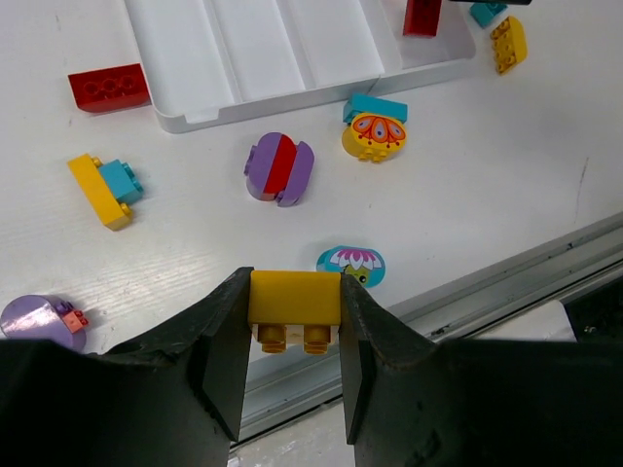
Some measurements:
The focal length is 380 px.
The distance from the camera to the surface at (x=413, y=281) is 42 centimeters.
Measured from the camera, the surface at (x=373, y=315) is 10 centimeters away.
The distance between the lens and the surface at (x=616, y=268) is 51 centimeters.
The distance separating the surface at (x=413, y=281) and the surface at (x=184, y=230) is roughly 25 centimeters.
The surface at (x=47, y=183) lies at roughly 34 centimeters from the camera.
